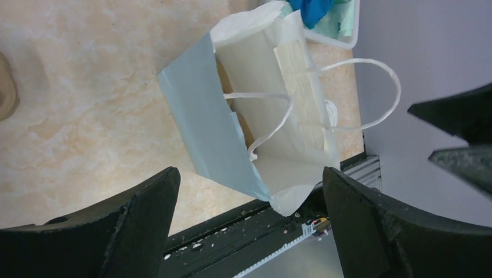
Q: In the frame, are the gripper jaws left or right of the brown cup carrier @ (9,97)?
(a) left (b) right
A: b
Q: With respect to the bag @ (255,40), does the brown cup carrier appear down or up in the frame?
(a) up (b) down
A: b
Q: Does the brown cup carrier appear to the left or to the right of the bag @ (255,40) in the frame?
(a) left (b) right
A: a
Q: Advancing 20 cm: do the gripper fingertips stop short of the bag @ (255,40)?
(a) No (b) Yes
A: b
